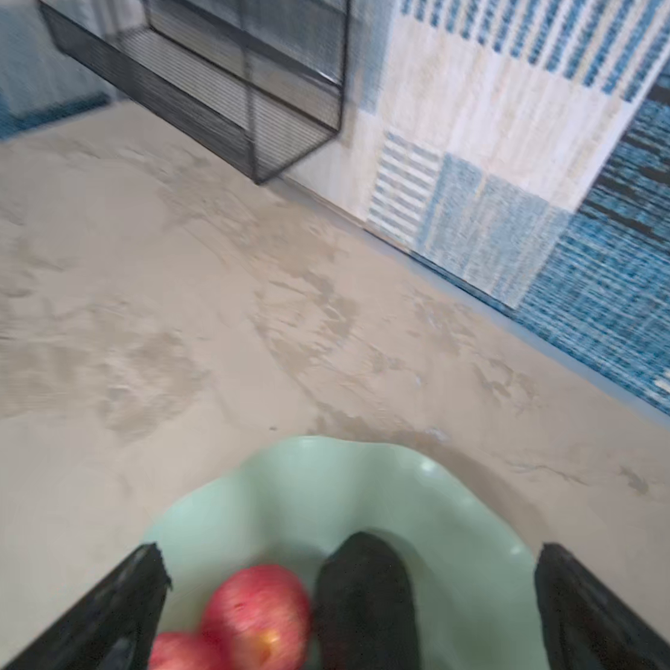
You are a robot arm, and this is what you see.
### If a scanner moves across this frame left to right, which of the dark avocado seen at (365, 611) or the red apple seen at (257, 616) gets scanned earlier?
the red apple

### Suppose the robot is aiming for the red apple but is positioned above the dark avocado by mistake. To fix this, should it move left or right?
left

